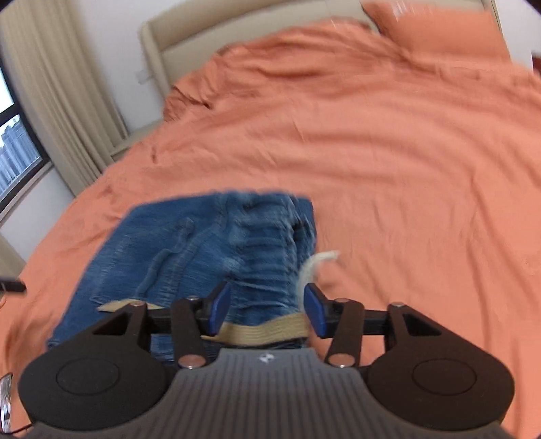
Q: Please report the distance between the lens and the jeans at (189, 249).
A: 228 mm
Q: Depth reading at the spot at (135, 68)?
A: 1239 mm
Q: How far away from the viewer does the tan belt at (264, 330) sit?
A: 147 mm
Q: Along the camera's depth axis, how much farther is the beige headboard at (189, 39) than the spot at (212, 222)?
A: 773 mm
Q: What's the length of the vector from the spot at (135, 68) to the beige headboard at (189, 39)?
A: 492 mm
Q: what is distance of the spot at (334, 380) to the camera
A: 47 mm
